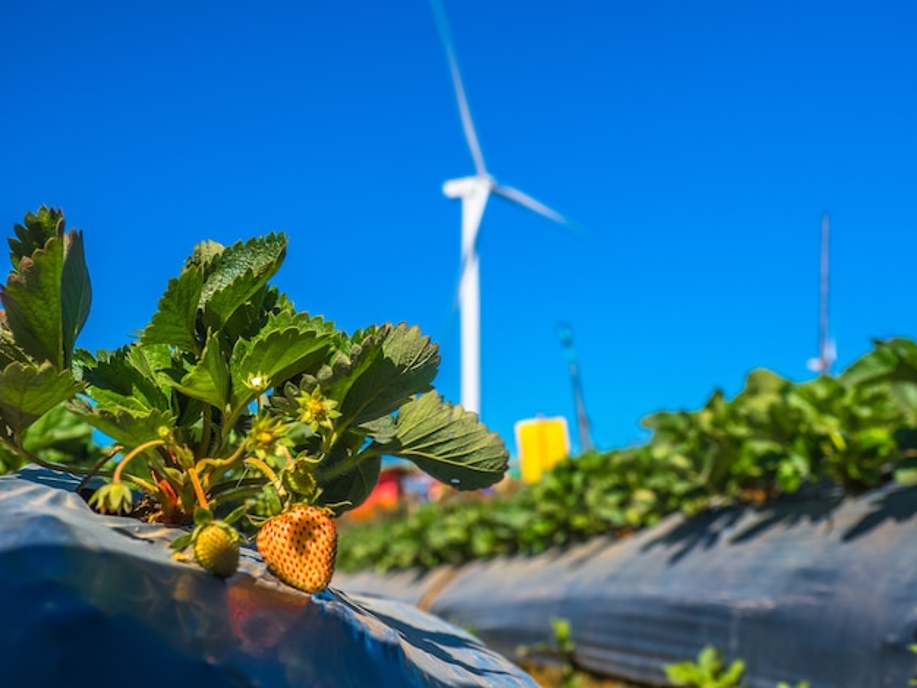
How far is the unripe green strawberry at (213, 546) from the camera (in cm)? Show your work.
Edges: (216, 520), (216, 577)
Physical span ≈ 4.0 cm
Span in the image = 577 - 520 = 57 px
Focal length ≈ 980 px
Distance = focal length × physical span / span in the image = 980 × 4.0 / 57 = 68.8 cm
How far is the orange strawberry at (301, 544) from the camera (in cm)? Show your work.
Edges: (306, 504), (306, 593)
Physical span ≈ 6.9 cm
Span in the image = 593 - 504 = 89 px
Distance = focal length × physical span / span in the image = 980 × 6.9 / 89 = 76.0 cm
